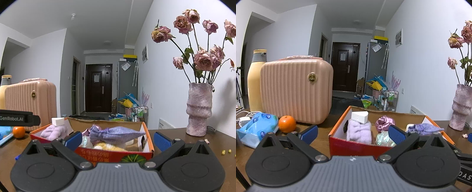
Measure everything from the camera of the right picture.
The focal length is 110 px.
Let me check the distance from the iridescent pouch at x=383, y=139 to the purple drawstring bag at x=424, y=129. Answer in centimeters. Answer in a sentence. The distance from the iridescent pouch at x=383, y=139 to the purple drawstring bag at x=424, y=129 is 11.0 centimetres.
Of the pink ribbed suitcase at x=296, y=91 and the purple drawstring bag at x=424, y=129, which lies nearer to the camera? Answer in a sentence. The nearer to the camera, of the pink ribbed suitcase at x=296, y=91 and the purple drawstring bag at x=424, y=129, is the purple drawstring bag.
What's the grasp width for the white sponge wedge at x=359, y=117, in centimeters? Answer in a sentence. Measured across, the white sponge wedge at x=359, y=117 comes to 2.9 centimetres.
